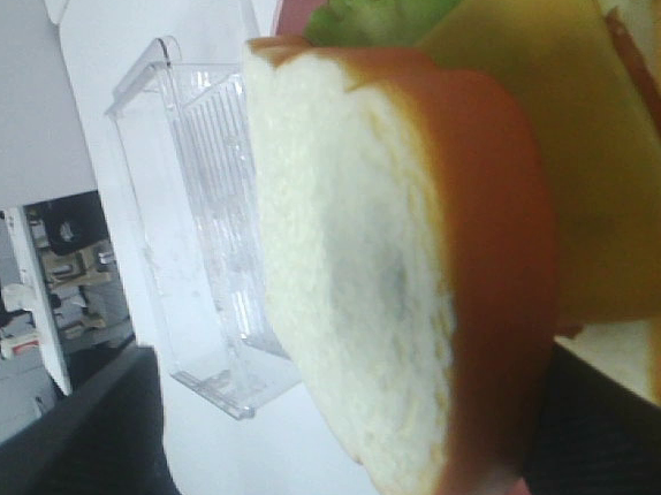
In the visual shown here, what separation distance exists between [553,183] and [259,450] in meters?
0.368

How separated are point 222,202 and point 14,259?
256.3cm

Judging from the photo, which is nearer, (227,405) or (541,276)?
(541,276)

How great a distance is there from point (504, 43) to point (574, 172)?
3.2cm

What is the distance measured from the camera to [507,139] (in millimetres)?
95

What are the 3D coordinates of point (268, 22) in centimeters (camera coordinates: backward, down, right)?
(-27.1, -10.7, -2.9)

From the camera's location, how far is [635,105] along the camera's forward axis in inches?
4.21

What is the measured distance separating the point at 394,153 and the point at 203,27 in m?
0.272

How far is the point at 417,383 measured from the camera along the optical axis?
104 millimetres

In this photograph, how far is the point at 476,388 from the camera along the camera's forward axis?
9.6 cm

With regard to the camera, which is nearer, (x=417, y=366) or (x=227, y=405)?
(x=417, y=366)

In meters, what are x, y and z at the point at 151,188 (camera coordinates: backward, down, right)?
(-0.408, -0.042, -0.128)

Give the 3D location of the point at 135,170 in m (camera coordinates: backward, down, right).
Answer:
(-0.393, -0.053, -0.134)

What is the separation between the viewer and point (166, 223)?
16.40 inches

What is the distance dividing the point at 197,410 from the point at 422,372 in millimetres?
493

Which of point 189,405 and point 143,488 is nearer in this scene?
point 143,488

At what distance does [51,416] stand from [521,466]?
0.080m

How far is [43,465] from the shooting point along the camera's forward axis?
0.075 metres

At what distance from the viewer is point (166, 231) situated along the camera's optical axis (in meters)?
0.414

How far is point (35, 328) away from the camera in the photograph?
2.413 meters

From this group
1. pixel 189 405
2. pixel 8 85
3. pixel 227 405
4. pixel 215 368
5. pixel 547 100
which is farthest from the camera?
pixel 8 85

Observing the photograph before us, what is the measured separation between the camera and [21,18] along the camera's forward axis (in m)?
0.652

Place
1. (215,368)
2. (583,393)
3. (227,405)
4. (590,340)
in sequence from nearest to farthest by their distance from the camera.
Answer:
(583,393) < (590,340) < (227,405) < (215,368)
